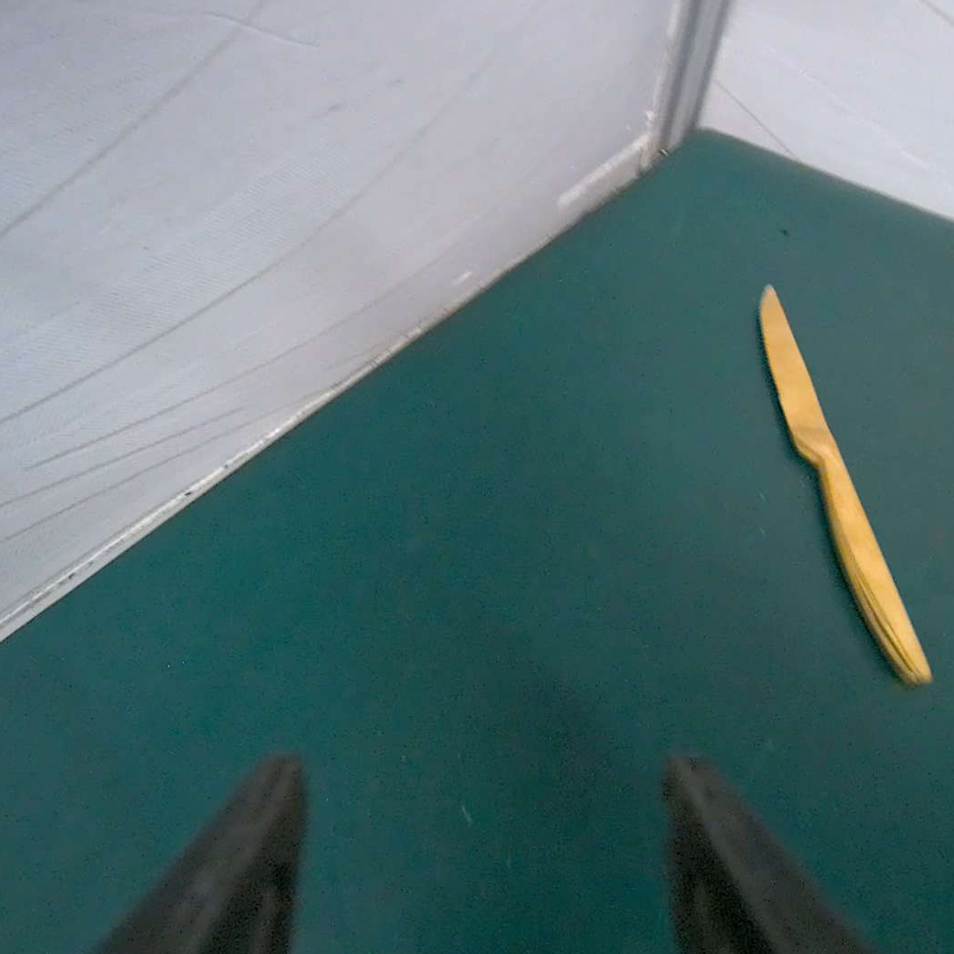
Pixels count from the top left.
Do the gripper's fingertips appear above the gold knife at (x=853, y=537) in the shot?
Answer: No.
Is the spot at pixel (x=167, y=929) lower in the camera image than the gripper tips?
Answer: Yes.
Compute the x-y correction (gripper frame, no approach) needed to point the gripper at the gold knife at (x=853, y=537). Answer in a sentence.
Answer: To center the gold knife at (x=853, y=537) on the tool axis, the gripper moves 15.2cm to the right and 5.4cm down.
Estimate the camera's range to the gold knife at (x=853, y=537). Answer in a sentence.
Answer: The camera is separated from the gold knife by 25.2cm.
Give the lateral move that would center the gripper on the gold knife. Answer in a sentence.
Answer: Seen from the wrist camera, the gold knife is offset from the fingertips by 15.2cm to the right.
